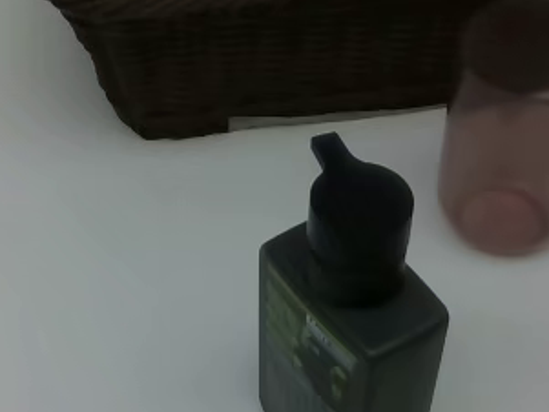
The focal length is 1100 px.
Distance, pixel (22, 4) to the black pump bottle at (349, 358)?
The distance is about 35.8 cm.
Of the two, pixel (22, 4) and the black pump bottle at (349, 358), which is closest to the camera?
The black pump bottle at (349, 358) is the nearer one.
Quick sanity check: pixel (478, 146) more than 76 cm out from the camera? Answer yes or no.
No.
Which is the more distant of pixel (33, 48) and pixel (358, 250)?
Pixel (33, 48) is more distant.
please estimate depth for pixel (46, 361)
It's roughly 45.1 cm from the lens.
